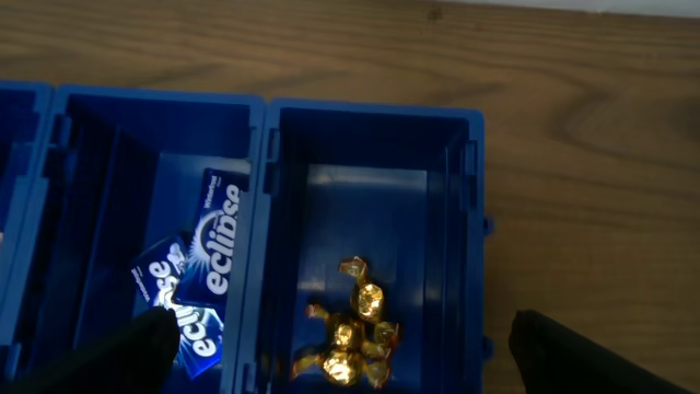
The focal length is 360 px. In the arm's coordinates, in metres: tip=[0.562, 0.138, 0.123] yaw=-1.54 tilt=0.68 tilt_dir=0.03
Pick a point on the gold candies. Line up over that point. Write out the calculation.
Gold candies: at (350, 327)
Where the gripper would land: (349, 288)
Offset right in the image ≈ 0.001 m
Offset up in the image ≈ -0.021 m
Image right, in the arm's axes = (cos(yaw), sin(yaw)) = (cos(-1.54), sin(-1.54)) = (0.031, -1.000)
Image up, in the arm's axes = (-sin(yaw), cos(yaw)) = (1.000, 0.031)
Move = offset right × image right + offset up × image up = 0.001 × (0.031, -1.000) + (-0.021) × (1.000, 0.031) = (-0.021, -0.002) m
Target = tip + move = (0.562, 0.138) + (-0.021, -0.002) = (0.541, 0.136) m
Distance to move = √((-0.021)² + (-0.002)²) = 0.021 m
Lined up before the move (within 0.02 m)? 0.021 ≥ 0.02, so no
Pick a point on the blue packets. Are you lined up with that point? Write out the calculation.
Blue packets: at (197, 273)
Where the gripper would land: (349, 288)
Offset right in the image ≈ -0.079 m
Offset up in the image ≈ 0.007 m
Image right, in the arm's axes = (cos(yaw), sin(yaw)) = (cos(-1.54), sin(-1.54)) = (0.031, -1.000)
Image up, in the arm's axes = (-sin(yaw), cos(yaw)) = (1.000, 0.031)
Move = offset right × image right + offset up × image up = -0.079 × (0.031, -1.000) + 0.007 × (1.000, 0.031) = (0.005, 0.079) m
Target = tip + move = (0.562, 0.138) + (0.005, 0.079) = (0.567, 0.217) m
Distance to move = √(0.005² + 0.079²) = 0.079 m
Lined up (within 0.02 m)? 0.079 ≥ 0.02, so no
